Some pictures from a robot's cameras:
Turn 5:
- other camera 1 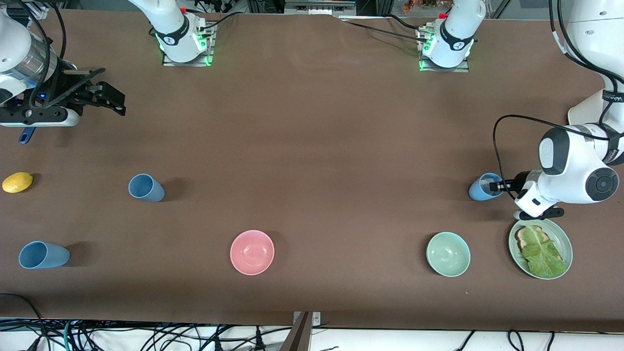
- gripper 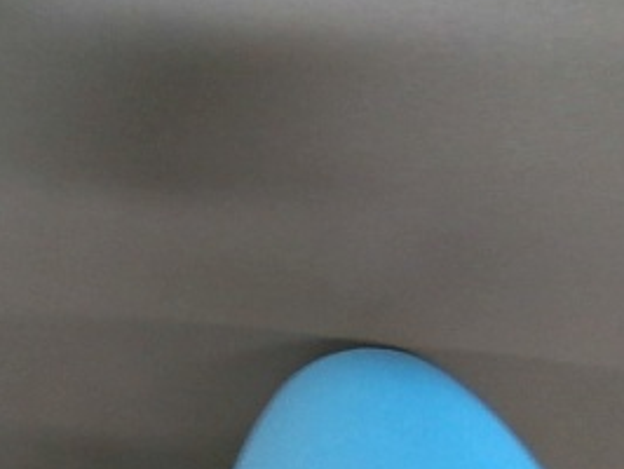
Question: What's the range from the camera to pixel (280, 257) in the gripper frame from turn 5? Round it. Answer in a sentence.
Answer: I'd say 0.21 m.

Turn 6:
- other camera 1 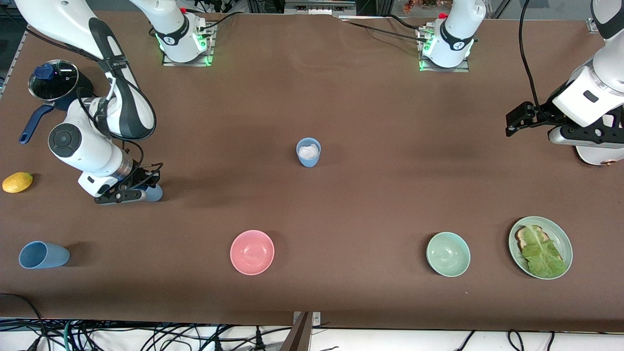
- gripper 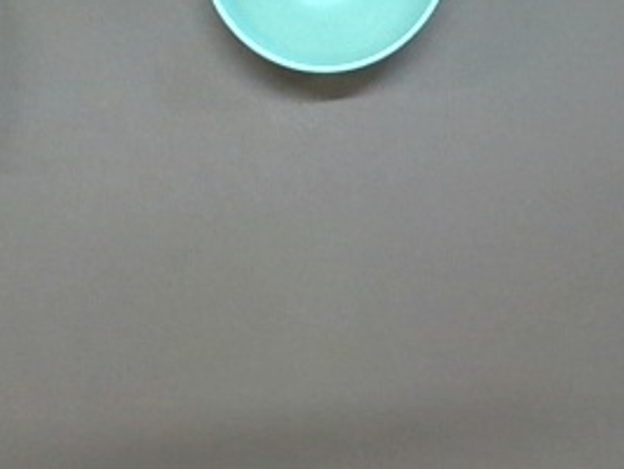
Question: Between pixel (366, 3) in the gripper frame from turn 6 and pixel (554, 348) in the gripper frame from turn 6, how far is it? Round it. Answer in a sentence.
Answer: They're about 0.23 m apart.

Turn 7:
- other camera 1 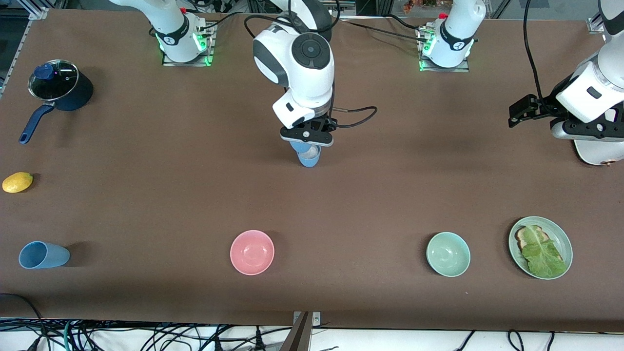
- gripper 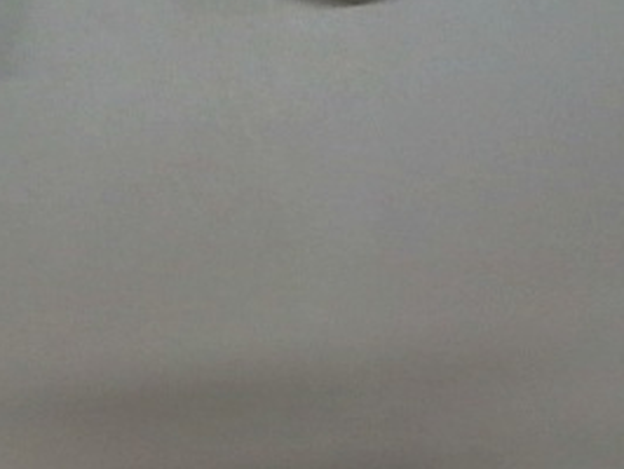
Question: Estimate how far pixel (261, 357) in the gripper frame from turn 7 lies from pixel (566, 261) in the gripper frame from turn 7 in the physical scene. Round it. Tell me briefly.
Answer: 0.19 m or so.

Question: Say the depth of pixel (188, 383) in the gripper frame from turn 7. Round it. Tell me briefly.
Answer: Somewhere near 0.55 m.

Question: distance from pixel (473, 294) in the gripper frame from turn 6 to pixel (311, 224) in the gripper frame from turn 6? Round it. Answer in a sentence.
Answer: They're about 0.11 m apart.

